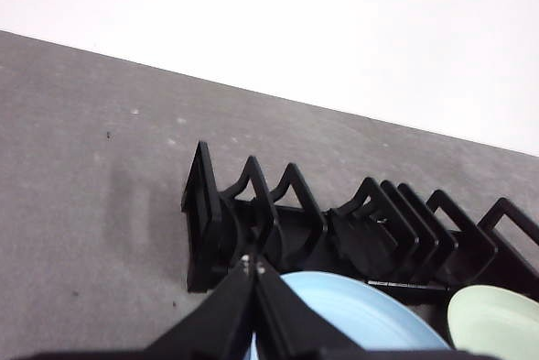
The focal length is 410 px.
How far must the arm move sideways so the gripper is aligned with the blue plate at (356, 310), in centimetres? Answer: right 9.3
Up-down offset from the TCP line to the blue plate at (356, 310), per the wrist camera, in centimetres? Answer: down 16.7
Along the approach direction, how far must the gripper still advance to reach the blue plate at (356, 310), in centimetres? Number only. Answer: 21.0
